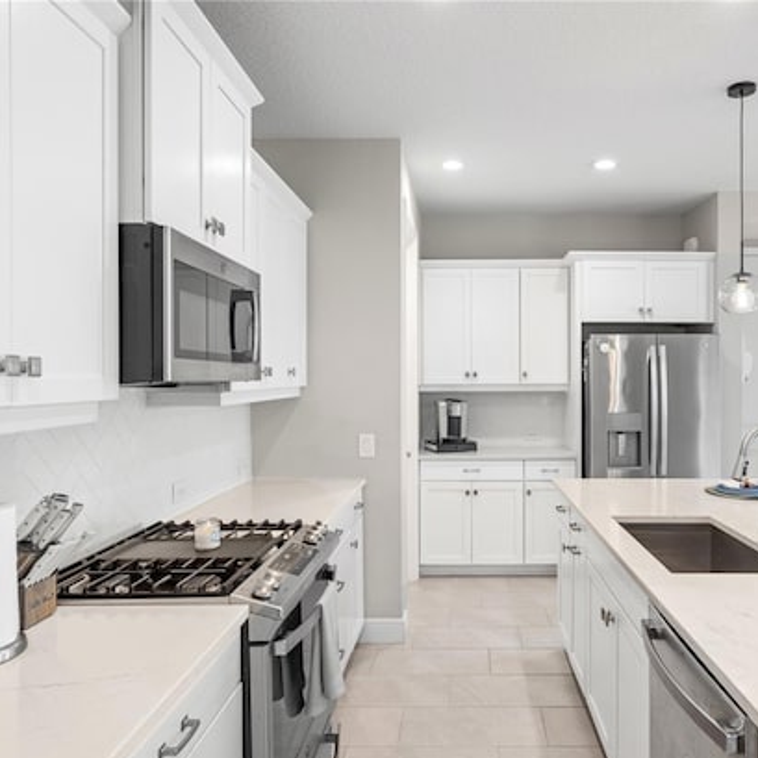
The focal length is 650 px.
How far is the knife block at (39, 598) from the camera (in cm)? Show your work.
Edges: (55, 574), (25, 630)
True span ~ 14.2 cm
Span in the image = sqrt((55 - 25)**2 + (630 - 574)**2) = 64 px
Distance = focal length * true span / span in the image = 650 * 14.2 / 64 = 144.2 cm
